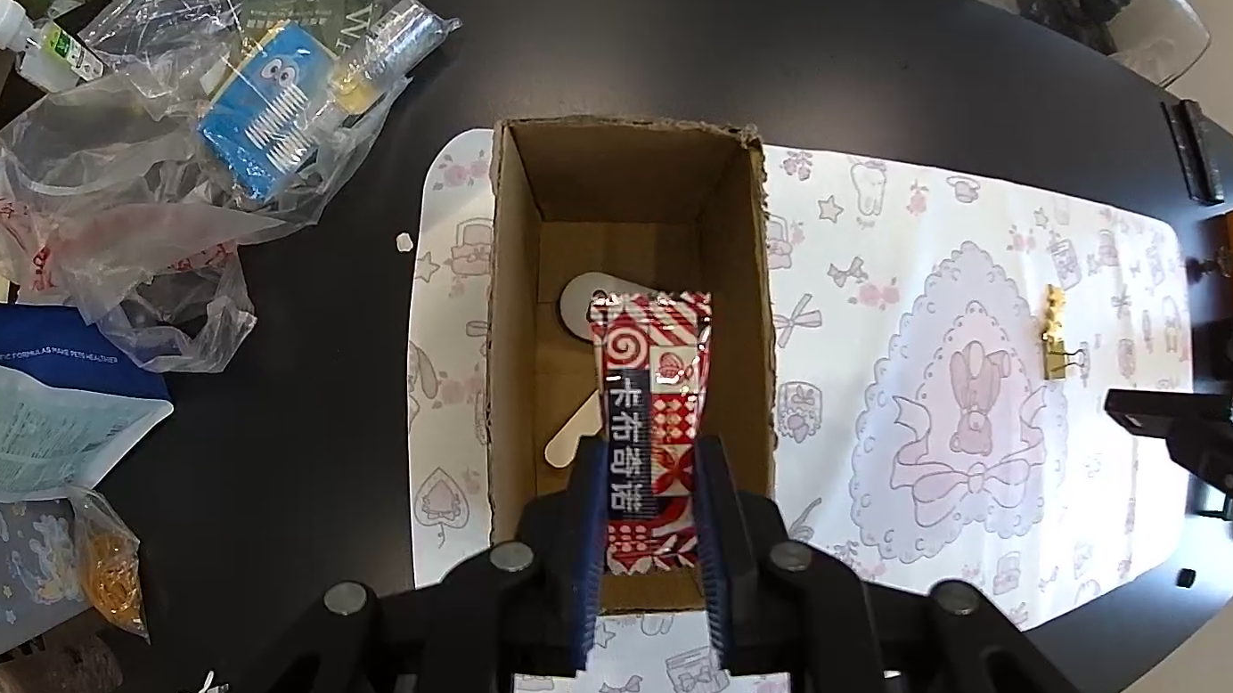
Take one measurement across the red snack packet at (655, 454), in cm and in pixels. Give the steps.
True size: about 6.6 cm
Edge pixels: (650, 290), (659, 572)
Size in the image = sqrt((659 - 650)^2 + (572 - 290)^2) = 282 px
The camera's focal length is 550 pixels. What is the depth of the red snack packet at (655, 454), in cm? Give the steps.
Depth = focal length * true size / size in the image = 550 * 6.6 / 282 = 12.9 cm
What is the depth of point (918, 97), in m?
0.389
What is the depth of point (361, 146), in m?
0.310
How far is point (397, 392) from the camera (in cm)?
31.6
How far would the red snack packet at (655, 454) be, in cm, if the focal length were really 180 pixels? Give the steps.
Depth = focal length * true size / size in the image = 180 * 6.6 / 282 = 4.2 cm
